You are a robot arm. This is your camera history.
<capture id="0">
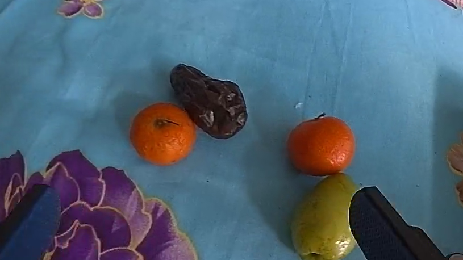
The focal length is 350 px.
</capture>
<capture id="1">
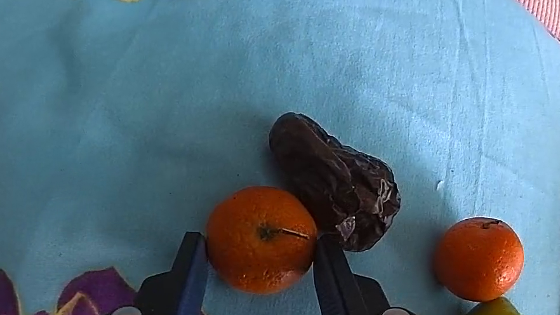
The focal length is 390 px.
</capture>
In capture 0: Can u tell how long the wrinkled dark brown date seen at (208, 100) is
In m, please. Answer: 0.049
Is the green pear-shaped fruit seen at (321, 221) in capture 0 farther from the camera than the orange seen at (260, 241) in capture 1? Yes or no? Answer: Yes
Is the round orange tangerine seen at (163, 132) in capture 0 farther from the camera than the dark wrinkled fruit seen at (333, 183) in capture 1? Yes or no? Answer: Yes
